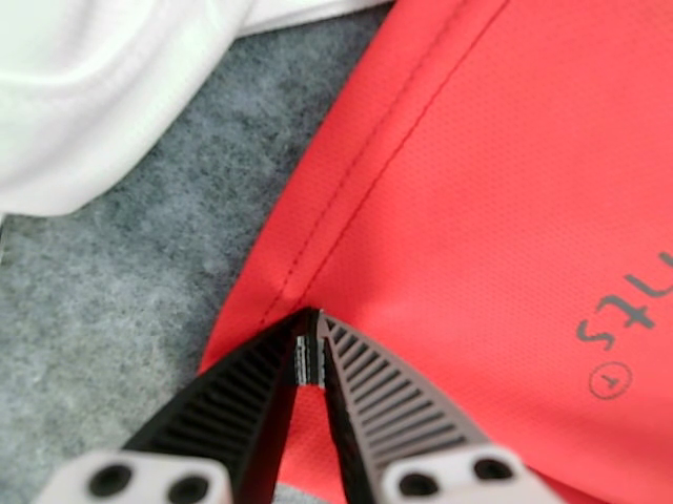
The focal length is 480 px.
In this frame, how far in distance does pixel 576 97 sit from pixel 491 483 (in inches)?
3.97

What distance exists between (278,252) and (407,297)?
40mm

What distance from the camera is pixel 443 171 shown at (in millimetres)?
130

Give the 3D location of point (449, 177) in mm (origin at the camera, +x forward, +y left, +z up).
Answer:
(131, -33, 19)

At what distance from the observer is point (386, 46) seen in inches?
4.76

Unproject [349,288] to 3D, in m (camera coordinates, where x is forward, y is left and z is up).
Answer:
(0.139, -0.006, -0.012)

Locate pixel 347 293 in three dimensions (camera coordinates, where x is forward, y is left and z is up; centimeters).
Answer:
(14.0, -0.6, -1.3)

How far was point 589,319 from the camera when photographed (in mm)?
141

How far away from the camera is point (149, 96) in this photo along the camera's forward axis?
0.403 ft

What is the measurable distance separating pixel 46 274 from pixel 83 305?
1.5cm

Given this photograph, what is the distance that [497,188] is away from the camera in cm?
13.2

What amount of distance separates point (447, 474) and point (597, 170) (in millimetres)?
97

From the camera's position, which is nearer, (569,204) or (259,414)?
(259,414)

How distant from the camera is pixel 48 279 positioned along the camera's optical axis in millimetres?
153

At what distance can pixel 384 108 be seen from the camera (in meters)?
0.125

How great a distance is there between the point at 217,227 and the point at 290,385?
0.058 meters

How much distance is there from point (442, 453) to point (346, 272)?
0.220ft

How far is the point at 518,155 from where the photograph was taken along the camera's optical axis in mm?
129

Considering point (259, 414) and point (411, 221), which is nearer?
point (259, 414)

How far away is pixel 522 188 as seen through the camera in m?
0.132
